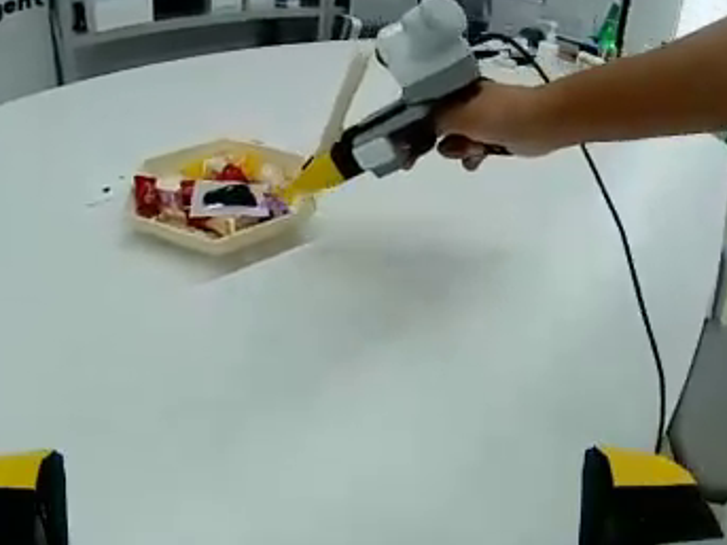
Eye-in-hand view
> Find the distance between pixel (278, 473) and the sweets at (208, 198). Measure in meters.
0.283m
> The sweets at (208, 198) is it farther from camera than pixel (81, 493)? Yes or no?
yes
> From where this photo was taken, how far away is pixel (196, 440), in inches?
10.4in
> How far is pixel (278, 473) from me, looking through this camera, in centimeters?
25.6cm
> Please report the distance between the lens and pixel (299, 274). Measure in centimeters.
40.3cm
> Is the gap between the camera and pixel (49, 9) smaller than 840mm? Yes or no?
no
